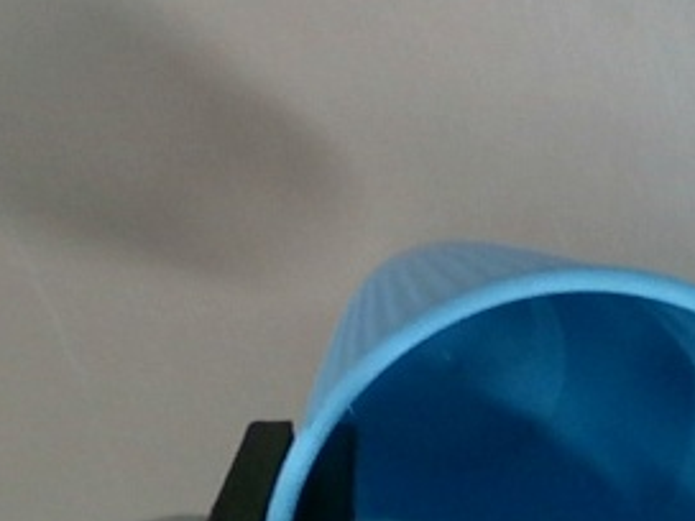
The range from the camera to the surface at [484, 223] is 12.9 inches.
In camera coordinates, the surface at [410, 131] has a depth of 12.3 inches.
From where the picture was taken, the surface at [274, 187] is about 12.4 inches away.
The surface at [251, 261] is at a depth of 12.7 inches.
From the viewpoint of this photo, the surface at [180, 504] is 13.9 inches away.
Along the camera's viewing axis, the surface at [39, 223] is 12.2 inches out.
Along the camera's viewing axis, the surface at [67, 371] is 13.0 inches out.
